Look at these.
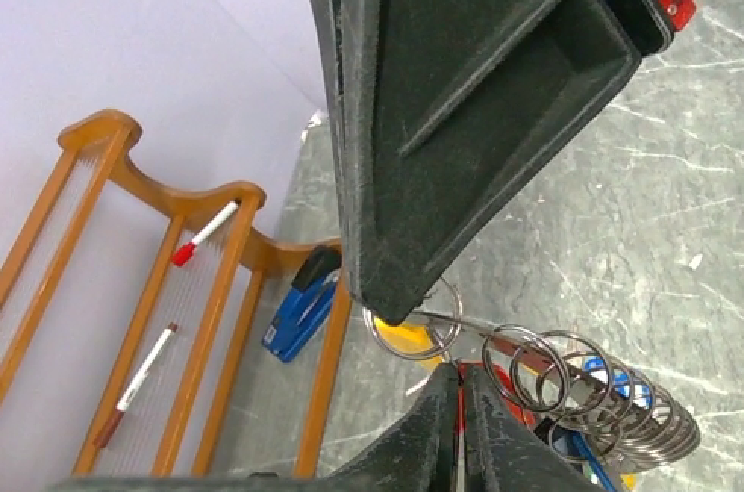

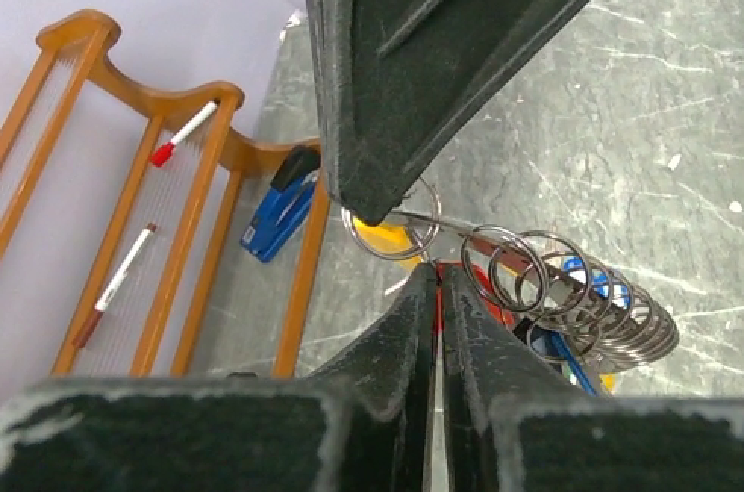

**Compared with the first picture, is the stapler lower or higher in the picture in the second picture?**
Higher

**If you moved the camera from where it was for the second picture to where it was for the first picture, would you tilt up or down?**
Up

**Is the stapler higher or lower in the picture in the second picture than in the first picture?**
Higher

